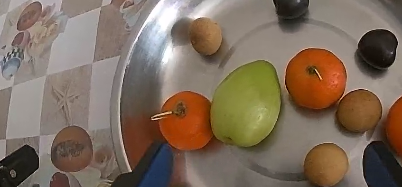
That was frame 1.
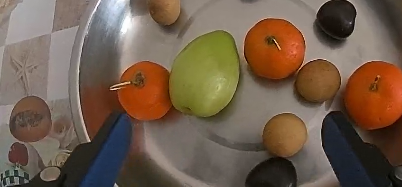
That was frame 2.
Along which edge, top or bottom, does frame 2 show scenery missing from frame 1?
bottom
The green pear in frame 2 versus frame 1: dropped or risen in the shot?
risen
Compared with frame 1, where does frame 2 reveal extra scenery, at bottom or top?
bottom
